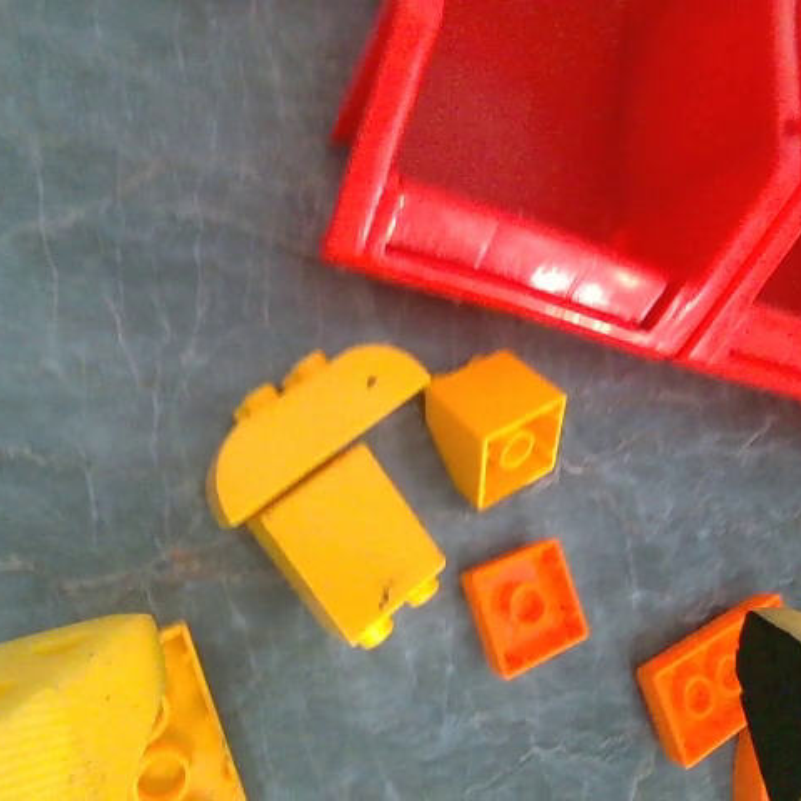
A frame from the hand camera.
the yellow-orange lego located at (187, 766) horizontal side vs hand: left
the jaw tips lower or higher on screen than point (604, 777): higher
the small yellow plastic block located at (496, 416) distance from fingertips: 10.0 centimeters
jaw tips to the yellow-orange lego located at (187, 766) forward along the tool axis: 3.2 centimeters
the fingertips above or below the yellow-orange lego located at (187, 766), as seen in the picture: above
